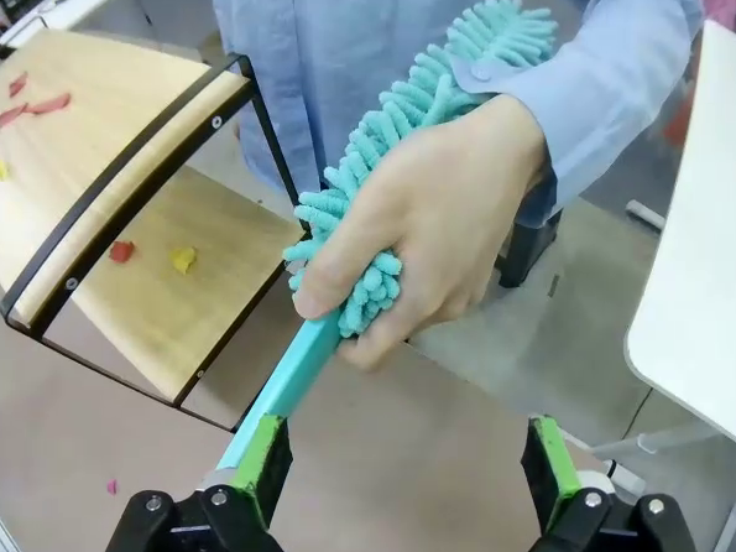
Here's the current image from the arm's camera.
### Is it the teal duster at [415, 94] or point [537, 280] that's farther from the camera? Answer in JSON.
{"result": "point [537, 280]"}

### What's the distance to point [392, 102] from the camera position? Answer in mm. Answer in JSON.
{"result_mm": 229}

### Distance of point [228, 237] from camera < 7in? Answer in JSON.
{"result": false}

